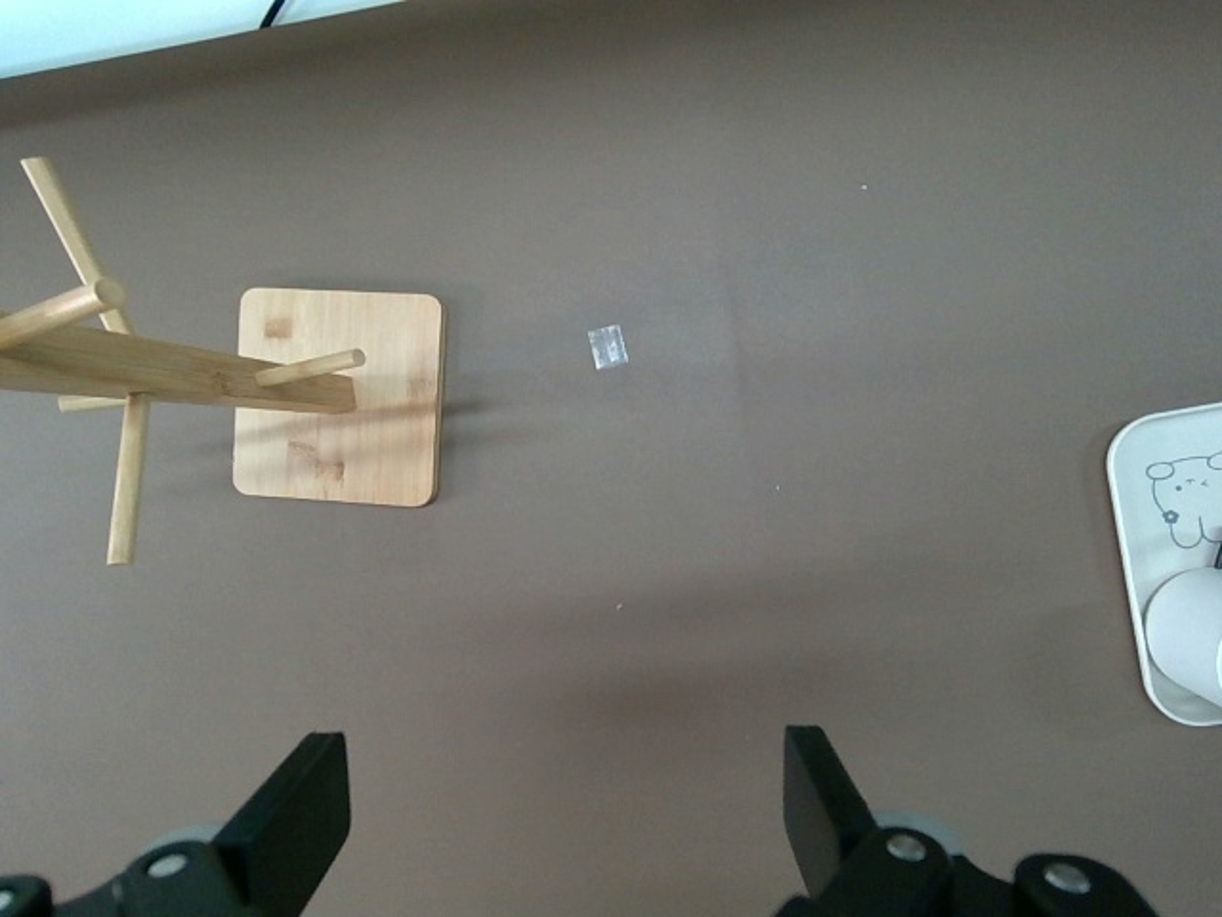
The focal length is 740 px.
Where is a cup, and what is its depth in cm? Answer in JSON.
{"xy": [1188, 642], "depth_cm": 49.4}
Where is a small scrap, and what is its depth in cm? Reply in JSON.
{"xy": [606, 346], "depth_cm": 54.6}
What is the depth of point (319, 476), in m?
0.56
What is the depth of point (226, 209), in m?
0.57
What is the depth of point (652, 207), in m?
0.54
